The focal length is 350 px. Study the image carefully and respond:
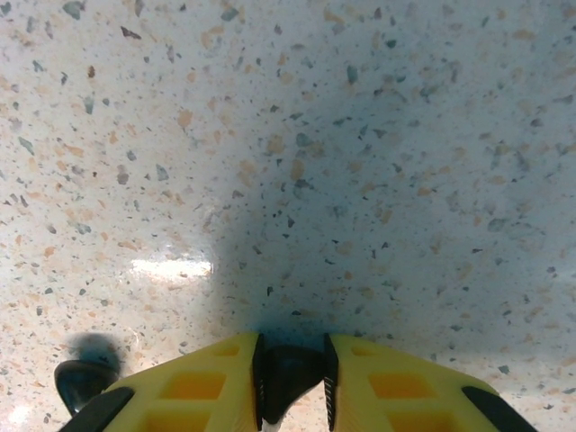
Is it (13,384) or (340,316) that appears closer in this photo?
(340,316)

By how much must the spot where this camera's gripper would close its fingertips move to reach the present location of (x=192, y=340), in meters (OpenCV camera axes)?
(-0.028, -0.002, 0.002)

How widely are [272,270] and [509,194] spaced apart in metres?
0.054

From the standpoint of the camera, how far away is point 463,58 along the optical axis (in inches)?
2.56

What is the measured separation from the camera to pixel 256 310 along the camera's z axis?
89 millimetres

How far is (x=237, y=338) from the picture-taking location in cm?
8.4

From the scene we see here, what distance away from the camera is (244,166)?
7.7 centimetres

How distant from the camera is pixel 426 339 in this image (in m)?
0.086

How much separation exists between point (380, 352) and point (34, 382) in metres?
0.105

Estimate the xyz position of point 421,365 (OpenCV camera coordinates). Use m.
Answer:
(0.026, 0.029, 0.069)

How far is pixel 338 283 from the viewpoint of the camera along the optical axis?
84 millimetres

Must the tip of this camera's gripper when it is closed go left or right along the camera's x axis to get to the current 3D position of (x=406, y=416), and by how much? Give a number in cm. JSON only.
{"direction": "right", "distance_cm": 1.7}

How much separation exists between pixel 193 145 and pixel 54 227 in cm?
4.4

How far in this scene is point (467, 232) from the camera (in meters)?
0.076

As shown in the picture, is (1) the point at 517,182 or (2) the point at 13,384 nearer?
(1) the point at 517,182

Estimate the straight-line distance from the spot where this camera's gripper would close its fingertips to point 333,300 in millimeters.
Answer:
19

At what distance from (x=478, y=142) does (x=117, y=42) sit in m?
0.075

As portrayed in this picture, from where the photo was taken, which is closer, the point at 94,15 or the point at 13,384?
the point at 94,15

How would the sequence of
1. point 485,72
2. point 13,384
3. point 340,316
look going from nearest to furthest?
point 485,72, point 340,316, point 13,384

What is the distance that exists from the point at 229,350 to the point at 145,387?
0.021 metres

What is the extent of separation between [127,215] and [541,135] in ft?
0.298

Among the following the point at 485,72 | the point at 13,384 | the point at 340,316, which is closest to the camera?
the point at 485,72

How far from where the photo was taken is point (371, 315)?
3.38 inches

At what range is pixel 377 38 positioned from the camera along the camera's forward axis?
6.5 cm

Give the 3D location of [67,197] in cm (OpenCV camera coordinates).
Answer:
(-5.3, -0.5, 8.4)

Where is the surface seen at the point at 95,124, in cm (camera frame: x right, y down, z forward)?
(-4.3, -2.1, 7.7)
